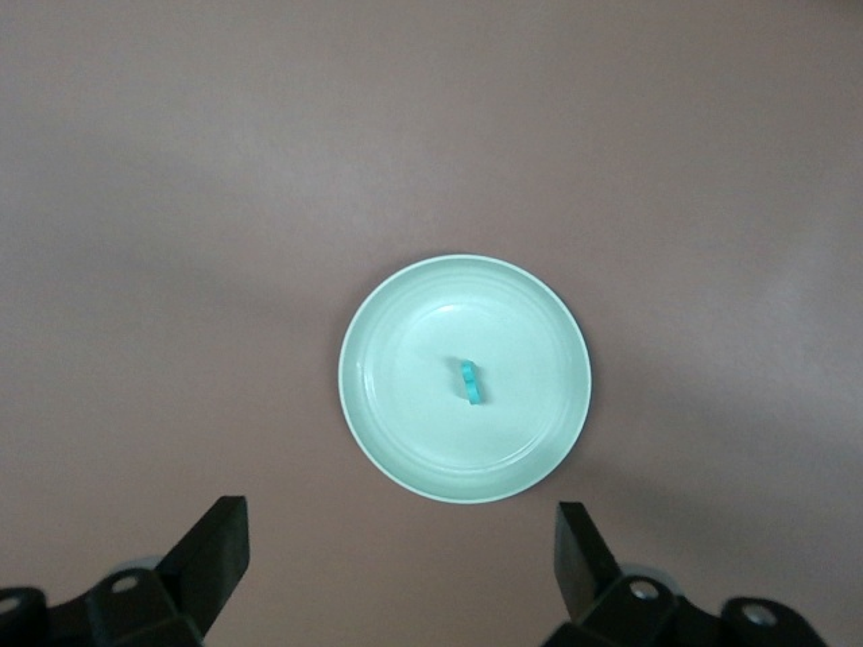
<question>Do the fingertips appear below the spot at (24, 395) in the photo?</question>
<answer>yes</answer>
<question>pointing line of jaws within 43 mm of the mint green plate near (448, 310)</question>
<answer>no</answer>
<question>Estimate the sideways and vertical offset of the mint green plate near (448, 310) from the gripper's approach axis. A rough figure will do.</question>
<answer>right 2 cm, up 5 cm</answer>
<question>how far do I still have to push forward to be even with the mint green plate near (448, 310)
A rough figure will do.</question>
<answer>27 cm</answer>
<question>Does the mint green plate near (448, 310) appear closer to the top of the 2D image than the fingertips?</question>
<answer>yes</answer>
